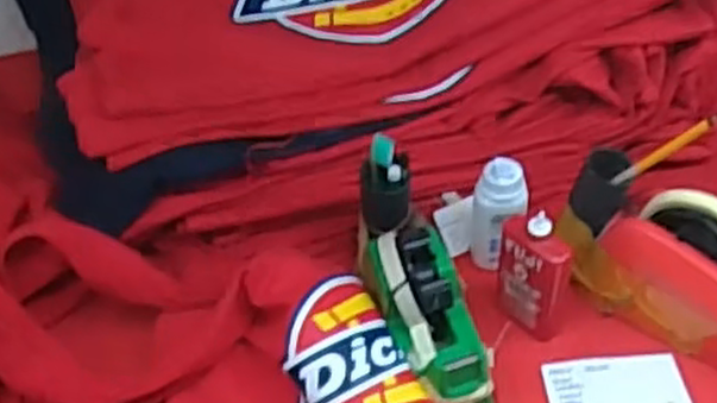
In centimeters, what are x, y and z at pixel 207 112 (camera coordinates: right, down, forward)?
(-12.2, -7.2, 75.4)

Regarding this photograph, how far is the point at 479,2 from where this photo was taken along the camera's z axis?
0.798m

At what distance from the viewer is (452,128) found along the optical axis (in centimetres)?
80.5

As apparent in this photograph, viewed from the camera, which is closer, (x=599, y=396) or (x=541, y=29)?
(x=599, y=396)

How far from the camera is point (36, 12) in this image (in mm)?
959

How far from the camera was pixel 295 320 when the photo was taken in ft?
2.176

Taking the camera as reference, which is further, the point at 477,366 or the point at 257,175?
the point at 257,175

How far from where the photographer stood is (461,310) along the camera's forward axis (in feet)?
2.322

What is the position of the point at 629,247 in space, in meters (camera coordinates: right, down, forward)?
(0.211, 0.036, 0.712)

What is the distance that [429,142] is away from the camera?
805mm

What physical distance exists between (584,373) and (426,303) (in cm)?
14.5

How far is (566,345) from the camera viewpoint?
2.413 feet

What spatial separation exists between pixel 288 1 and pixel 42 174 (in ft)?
0.873

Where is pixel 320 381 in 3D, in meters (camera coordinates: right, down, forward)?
(-0.026, 0.126, 0.652)

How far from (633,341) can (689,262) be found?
3.35 inches

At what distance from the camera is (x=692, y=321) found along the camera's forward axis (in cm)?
70.8

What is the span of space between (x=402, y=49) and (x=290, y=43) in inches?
3.78

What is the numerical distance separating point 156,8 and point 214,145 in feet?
0.429

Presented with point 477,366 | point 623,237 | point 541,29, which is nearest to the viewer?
point 477,366

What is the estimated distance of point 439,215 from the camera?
814 mm

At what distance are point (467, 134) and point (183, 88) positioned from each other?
24.5 cm

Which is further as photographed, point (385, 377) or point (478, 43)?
point (478, 43)

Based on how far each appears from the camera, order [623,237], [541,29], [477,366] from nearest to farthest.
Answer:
[477,366] < [623,237] < [541,29]
